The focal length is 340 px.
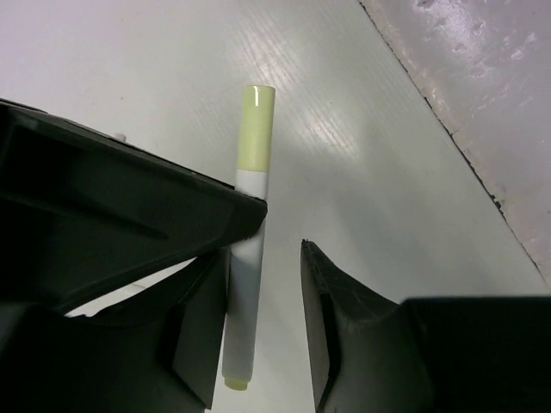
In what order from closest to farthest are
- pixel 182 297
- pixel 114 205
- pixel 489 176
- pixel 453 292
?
pixel 182 297 → pixel 114 205 → pixel 489 176 → pixel 453 292

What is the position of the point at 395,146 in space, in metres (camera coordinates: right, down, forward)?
(0.098, -0.051, 0.282)

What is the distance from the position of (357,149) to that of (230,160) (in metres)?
0.122

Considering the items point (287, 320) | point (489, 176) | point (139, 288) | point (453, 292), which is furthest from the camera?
point (139, 288)

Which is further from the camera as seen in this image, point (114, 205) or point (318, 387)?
point (114, 205)

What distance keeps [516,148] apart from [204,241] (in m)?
0.252

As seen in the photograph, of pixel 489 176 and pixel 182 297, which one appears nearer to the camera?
pixel 182 297

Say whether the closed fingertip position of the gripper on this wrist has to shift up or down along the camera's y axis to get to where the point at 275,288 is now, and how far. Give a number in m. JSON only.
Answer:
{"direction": "down", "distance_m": 0.063}

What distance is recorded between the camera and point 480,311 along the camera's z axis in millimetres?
34

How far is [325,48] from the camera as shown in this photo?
0.287m

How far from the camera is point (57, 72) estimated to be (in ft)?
1.238

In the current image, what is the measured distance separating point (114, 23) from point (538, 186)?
0.417 meters

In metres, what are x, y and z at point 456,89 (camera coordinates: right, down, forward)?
(0.138, -0.091, 0.258)

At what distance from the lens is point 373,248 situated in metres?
0.300

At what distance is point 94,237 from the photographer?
0.357 ft

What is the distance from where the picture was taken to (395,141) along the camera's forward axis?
282 millimetres

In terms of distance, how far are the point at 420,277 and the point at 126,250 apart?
0.836 ft

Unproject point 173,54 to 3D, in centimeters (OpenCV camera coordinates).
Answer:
(-10.4, -15.1, 33.1)

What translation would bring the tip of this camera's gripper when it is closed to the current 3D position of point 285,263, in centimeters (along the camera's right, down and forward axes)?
(1.3, 3.7, 17.9)

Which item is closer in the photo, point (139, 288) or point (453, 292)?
point (453, 292)

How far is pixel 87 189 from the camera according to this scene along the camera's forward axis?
10.5 cm

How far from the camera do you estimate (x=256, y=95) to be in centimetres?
11.9

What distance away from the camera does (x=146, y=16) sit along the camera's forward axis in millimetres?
334

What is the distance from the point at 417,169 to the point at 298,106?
0.117 meters

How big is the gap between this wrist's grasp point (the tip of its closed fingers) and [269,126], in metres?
0.055

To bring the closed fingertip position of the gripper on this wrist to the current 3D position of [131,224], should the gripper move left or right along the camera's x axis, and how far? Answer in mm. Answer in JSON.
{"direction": "left", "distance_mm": 42}

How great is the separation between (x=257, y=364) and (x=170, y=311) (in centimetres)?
31.7
